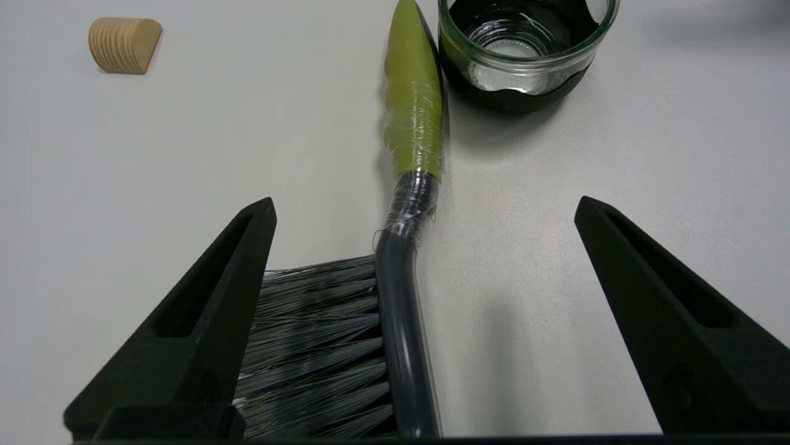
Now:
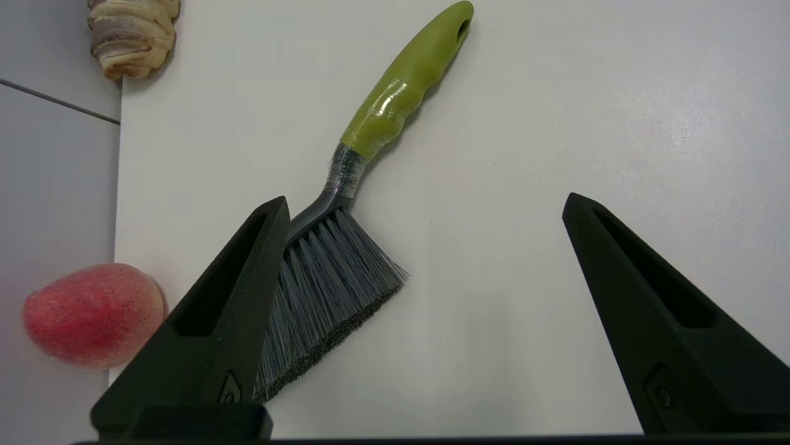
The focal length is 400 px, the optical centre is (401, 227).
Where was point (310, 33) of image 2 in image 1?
[95, 139]
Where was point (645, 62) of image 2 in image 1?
[477, 227]
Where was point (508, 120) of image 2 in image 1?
hidden
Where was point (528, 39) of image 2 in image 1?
[351, 182]
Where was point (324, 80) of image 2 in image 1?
[99, 200]
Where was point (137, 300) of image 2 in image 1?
out of view
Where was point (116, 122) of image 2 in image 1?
out of view
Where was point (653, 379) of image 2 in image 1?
on the gripper
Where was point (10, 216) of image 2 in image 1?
out of view
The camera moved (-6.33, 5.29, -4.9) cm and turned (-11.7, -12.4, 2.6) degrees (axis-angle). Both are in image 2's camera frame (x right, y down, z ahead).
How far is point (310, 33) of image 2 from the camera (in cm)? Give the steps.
Same point in image 1: (95, 139)
Lens distortion: small
Without the rotation = (95, 139) rotated by (11.7, 12.4, -2.6) degrees = (196, 77)
Parallax in x = 196 − 310 = -114 px
Pixels from centre = 196 − 401 = -205 px
Depth = (focal length × move right − pixels from centre × move ahead) ÷ parallax = (400 × (-6.33) − (-205) × (-4.9)) ÷ (-114) = (-2532 − 1004.5) ÷ (-114) = -3536.5 ÷ (-114) = 31.0 cm
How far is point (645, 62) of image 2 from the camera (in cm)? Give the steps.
Same point in image 1: (477, 227)
Lens distortion: small
Without the rotation = (477, 227) rotated by (11.7, 12.4, -2.6) degrees = (573, 135)
Parallax in y = 135 − 62 = 73 px
Pixels from centre = 135 − 227 = -92 px
Depth = (focal length × move down − pixels from centre × move ahead) ÷ parallax = (400 × 5.29 − (-92) × (-4.9)) ÷ 73 = (2116 − 450.8) ÷ 73 = 1665.2 ÷ 73 = 22.8 cm
